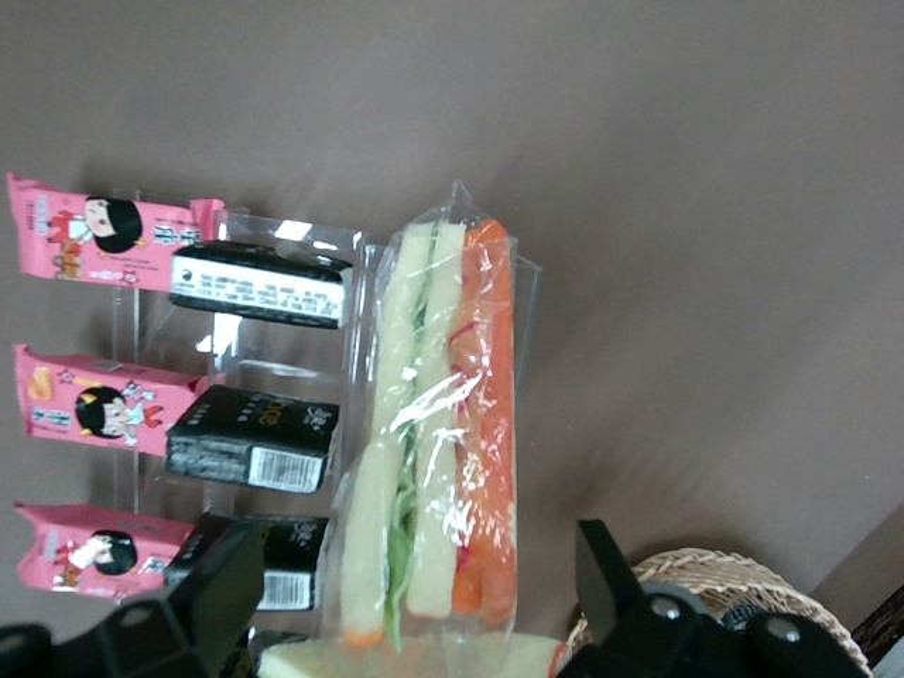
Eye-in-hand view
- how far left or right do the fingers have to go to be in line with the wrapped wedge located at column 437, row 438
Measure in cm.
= right 0.3
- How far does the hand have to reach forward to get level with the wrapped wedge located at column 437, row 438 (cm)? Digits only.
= 1.8
